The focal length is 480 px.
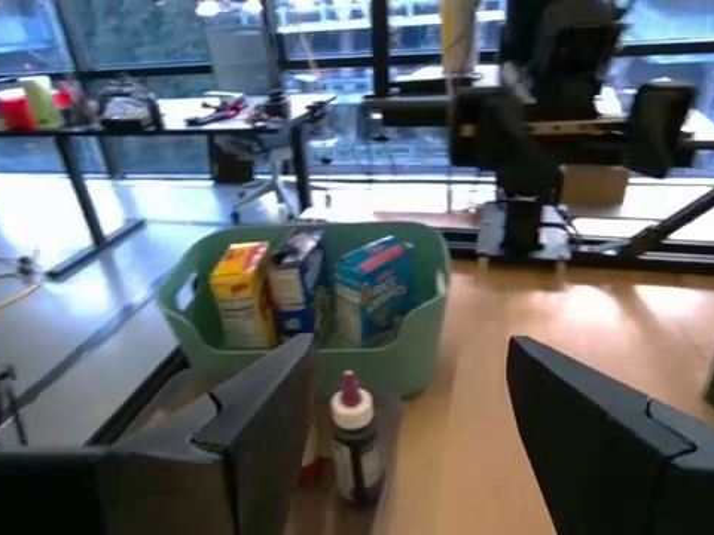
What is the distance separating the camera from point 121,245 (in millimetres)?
2966

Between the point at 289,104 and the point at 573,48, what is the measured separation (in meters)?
1.927

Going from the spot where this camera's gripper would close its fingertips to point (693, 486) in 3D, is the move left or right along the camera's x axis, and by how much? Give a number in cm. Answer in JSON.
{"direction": "right", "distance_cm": 2.5}

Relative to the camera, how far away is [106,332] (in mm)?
2160

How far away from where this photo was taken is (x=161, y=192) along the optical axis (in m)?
3.767

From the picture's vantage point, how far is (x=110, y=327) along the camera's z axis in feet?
7.164

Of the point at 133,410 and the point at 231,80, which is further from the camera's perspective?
the point at 231,80

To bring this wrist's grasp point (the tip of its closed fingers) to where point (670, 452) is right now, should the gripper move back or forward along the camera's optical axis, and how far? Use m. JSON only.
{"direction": "back", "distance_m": 0.052}

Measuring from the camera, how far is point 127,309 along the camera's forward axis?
2322mm

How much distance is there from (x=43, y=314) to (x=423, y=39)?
2.593 metres

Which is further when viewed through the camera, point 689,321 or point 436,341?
point 689,321

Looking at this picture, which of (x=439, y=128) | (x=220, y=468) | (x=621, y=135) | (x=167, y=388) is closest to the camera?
(x=220, y=468)

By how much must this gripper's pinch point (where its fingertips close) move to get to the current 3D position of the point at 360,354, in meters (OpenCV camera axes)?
(-0.009, 0.057, 0.318)

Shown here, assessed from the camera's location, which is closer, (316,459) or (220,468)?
(220,468)

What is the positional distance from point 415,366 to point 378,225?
0.600 ft

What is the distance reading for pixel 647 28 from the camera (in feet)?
9.982

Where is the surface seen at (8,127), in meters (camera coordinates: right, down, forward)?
(-1.603, -0.646, 2.228)

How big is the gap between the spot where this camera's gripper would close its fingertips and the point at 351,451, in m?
0.257

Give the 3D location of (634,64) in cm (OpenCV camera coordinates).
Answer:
(184.5, -135.0, 315.1)

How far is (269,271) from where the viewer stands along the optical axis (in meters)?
0.484

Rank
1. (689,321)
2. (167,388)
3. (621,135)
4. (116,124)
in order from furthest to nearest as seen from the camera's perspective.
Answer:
1. (116,124)
2. (689,321)
3. (167,388)
4. (621,135)

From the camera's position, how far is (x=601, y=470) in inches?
2.72

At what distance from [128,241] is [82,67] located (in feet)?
5.372

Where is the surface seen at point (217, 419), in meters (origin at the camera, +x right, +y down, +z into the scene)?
(-0.019, 0.021, 0.067)

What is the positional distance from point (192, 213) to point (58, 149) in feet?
2.978

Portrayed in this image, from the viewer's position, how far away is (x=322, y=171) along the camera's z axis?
10.775ft

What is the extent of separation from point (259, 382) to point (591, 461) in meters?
0.053
